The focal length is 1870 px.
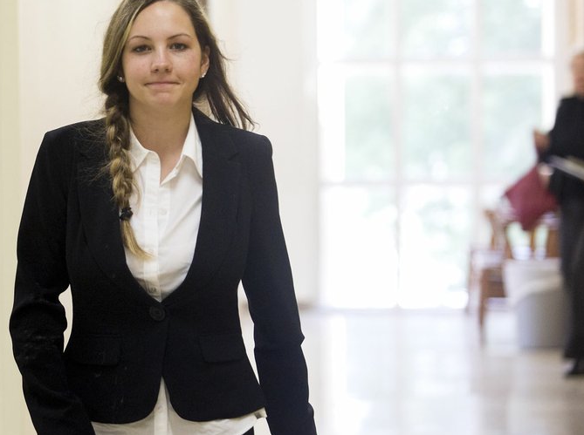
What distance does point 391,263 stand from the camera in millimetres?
17745

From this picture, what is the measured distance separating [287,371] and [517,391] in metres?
7.57

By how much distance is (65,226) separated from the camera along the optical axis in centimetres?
337

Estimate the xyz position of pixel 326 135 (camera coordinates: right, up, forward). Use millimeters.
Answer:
(322, 776, 17702)

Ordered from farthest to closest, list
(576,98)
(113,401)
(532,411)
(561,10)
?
(561,10) → (576,98) → (532,411) → (113,401)

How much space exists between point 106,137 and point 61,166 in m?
0.10

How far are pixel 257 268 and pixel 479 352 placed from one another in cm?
990

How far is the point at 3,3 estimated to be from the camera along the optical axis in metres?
4.63

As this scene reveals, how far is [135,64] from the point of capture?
337 centimetres

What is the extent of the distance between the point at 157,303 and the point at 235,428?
11.1 inches

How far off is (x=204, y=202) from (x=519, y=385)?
26.6ft

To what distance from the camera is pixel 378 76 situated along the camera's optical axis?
58.1 feet

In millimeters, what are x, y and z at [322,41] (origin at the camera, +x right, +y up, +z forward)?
(289, 1665, 17681)

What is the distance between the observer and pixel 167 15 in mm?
3414

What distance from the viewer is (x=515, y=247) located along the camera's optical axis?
17.9 metres

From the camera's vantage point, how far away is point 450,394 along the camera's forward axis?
35.6 ft

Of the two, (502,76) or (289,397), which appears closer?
(289,397)

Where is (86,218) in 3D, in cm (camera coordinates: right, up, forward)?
(-37, 0, 334)

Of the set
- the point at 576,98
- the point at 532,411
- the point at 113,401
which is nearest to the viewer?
the point at 113,401

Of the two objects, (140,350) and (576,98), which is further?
(576,98)

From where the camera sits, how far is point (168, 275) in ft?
11.0

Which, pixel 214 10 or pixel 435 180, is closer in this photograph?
pixel 214 10

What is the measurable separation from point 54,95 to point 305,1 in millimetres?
12194
